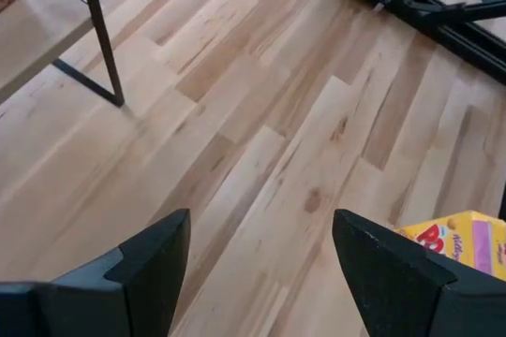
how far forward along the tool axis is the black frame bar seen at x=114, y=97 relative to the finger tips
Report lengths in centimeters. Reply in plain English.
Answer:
The approach-axis offset between the TCP and the black frame bar seen at x=114, y=97 is 29.3 cm.
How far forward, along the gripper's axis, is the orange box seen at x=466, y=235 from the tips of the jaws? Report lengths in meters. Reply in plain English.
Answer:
The remaining forward travel before the fingers are even with the orange box seen at x=466, y=235 is 0.150 m.
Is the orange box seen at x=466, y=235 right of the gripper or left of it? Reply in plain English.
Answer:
To bring the tool in line with the orange box seen at x=466, y=235, nudge it right.
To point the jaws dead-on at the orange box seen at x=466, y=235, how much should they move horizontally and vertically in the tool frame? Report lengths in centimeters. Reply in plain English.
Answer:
In the gripper's own frame, pointing the fingers straight at the orange box seen at x=466, y=235 calls for a shift of 20.5 cm right and 9.9 cm down.
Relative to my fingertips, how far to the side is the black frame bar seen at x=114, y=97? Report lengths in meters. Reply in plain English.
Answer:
Taken left-right from the claw, the black frame bar seen at x=114, y=97 is located 0.167 m left.
